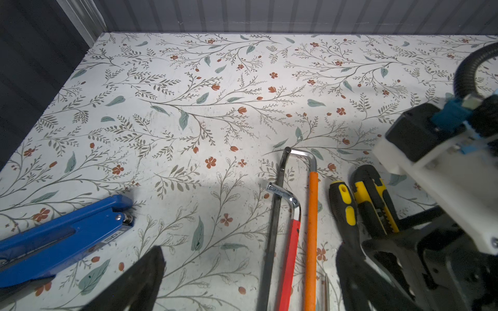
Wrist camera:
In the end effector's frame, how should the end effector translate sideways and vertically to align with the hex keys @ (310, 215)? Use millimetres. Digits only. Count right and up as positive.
(+75, -67)

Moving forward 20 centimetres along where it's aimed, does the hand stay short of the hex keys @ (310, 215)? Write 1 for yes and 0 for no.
0

